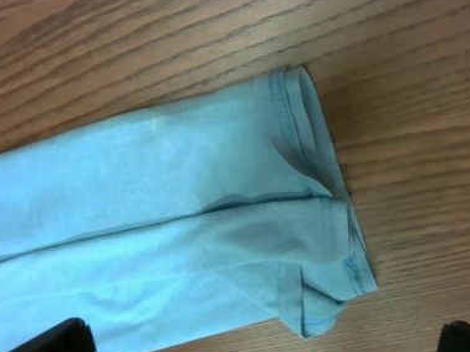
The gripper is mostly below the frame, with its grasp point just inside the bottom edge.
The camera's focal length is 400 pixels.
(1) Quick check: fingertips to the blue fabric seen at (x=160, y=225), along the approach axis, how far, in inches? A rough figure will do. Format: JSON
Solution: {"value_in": 6}
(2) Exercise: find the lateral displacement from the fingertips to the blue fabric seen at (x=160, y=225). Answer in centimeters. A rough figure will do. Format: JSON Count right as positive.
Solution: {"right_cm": -7}
